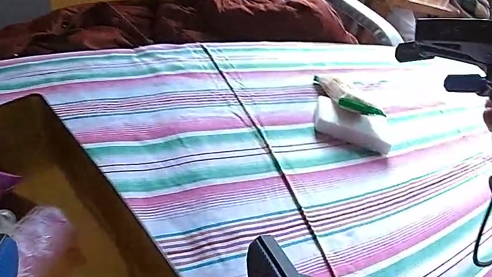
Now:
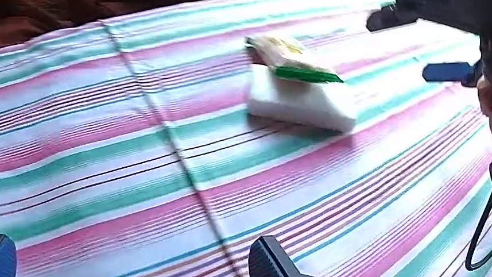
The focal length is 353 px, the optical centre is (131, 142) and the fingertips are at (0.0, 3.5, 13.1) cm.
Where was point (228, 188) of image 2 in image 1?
[303, 176]
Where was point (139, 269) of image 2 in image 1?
[243, 218]
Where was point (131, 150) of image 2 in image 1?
[235, 140]
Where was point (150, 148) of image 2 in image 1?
[248, 141]
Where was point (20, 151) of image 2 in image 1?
[145, 128]
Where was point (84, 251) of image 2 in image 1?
[202, 202]
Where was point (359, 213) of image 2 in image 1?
[391, 208]
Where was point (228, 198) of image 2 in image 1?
[303, 182]
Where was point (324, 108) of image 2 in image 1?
[370, 134]
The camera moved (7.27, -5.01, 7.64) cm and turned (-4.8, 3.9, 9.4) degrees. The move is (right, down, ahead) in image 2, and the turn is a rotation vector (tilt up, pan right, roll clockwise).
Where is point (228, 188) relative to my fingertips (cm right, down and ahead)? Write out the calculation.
In image 1: (303, 176)
Lens distortion: noticeable, but triangulation still works here
Corrected for the turn = (303, 176) rotated by (4.8, -3.9, -9.4) degrees = (275, 120)
Disparity in y = 120 - 188 = -68 px
Pixels from centre = 120 - 142 = -22 px
Depth = (focal length × move down - pixels from centre × move ahead) / disparity = (353 × (-5.01) - (-22) × 7.64) / (-68) = (-1768.53 - (-168.08)) / (-68) = -1600.45 / (-68) = 23.5 cm
Right of the camera ≈ 6.7 cm
Down from the camera ≈ 3.2 cm
Offset = (right, down, depth) - fingertips = (6.7, 3.2, 23.5) - (0.0, 3.5, 13.1) = (6.7, -0.3, 10.4) cm
Would closing now pinch that exact spot? no
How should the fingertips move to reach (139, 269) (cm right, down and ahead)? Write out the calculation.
In image 1: (243, 218)
Lens distortion: small
Corrected for the turn = (243, 218) rotated by (4.8, -3.9, -9.4) degrees = (224, 170)
Disparity in y = 170 - 269 = -99 px
Pixels from centre = 170 - 142 = 28 px
Depth = (focal length × move down - pixels from centre × move ahead) / disparity = (353 × (-5.01) - 28 × 7.64) / (-99) = (-1768.53 - 213.92) / (-99) = -1982.45 / (-99) = 20.0 cm
Right of the camera ≈ 0.5 cm
Down from the camera ≈ 7.5 cm
Offset = (right, down, depth) - fingertips = (0.5, 7.5, 20.0) - (0.0, 3.5, 13.1) = (0.5, 4.0, 6.9) cm
Would closing now pinch that exact spot? no
